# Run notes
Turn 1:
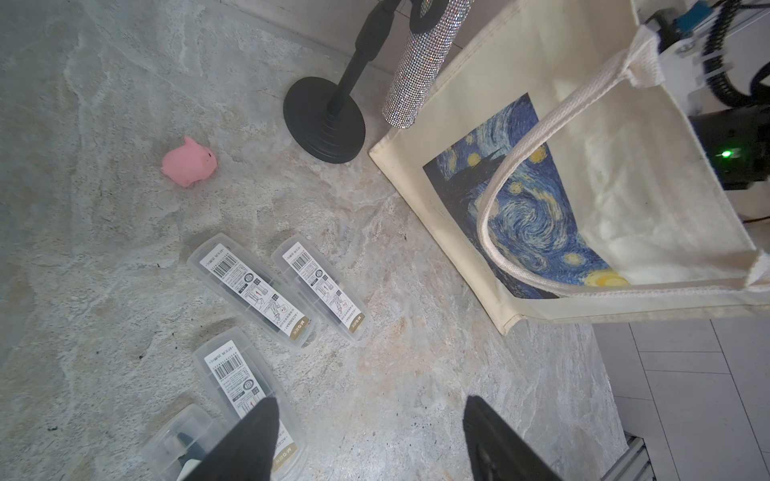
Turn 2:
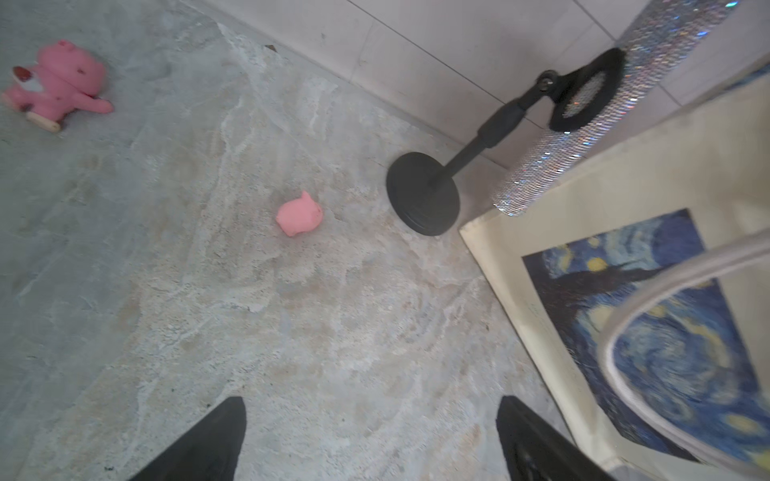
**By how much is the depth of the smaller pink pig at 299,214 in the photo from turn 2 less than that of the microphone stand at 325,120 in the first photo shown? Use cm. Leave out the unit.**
9.1

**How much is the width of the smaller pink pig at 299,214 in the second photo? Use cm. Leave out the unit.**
4.1

